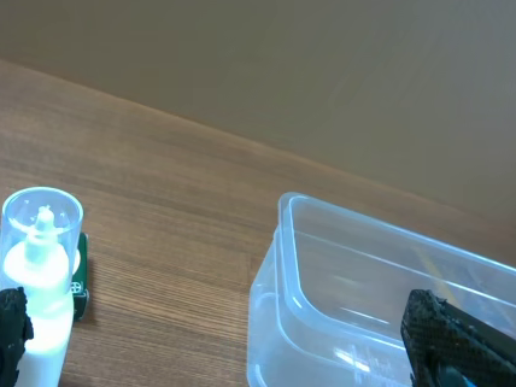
To line the gripper up with the green box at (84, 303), it needs to move 3.5 in to the left.
